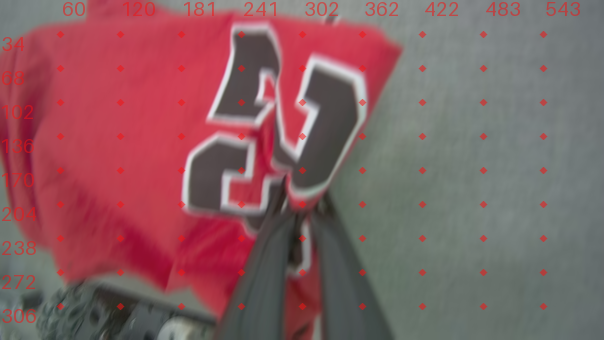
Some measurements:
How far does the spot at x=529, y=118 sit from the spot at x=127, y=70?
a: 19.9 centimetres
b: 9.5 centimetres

a

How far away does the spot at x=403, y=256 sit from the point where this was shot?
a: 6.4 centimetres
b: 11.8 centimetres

b

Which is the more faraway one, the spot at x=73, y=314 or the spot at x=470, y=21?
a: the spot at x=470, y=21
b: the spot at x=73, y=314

b

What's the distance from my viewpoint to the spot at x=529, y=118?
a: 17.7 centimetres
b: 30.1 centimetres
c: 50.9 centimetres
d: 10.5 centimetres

d

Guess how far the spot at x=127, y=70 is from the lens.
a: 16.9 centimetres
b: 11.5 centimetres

b

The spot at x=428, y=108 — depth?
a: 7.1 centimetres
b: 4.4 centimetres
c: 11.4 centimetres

c

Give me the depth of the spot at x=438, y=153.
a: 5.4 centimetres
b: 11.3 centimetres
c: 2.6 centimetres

b

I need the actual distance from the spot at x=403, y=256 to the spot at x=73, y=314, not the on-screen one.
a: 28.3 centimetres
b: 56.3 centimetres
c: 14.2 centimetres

b

